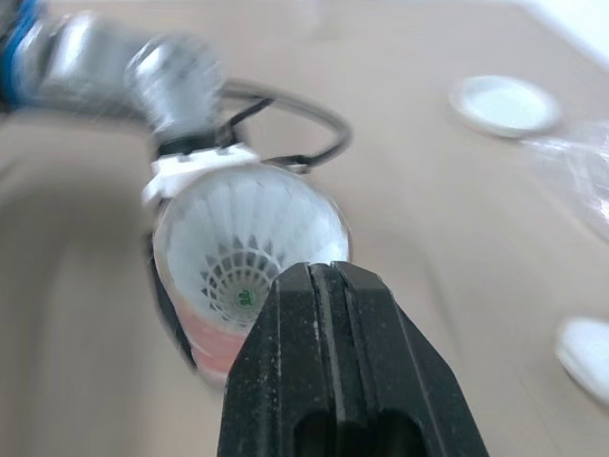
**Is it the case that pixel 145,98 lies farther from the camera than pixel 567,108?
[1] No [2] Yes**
1

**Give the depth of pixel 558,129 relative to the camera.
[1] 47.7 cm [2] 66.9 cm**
1

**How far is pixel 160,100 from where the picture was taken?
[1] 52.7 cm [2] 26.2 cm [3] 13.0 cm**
2

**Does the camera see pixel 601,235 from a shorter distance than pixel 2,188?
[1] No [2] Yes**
1

